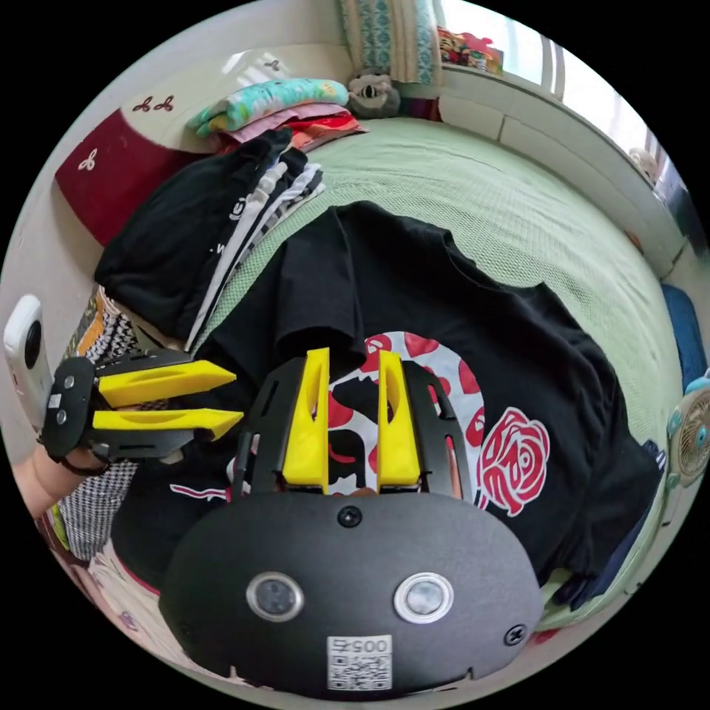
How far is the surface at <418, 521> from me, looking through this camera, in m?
Roughly 0.044 m from the viewpoint.
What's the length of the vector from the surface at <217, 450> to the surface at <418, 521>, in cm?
roughly 23.9 cm
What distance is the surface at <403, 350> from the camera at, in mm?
Close to 202 mm.
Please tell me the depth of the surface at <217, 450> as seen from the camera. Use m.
Roughly 0.193 m from the viewpoint.
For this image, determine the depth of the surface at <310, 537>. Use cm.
4.0 cm or so.
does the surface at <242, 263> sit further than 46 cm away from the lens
No
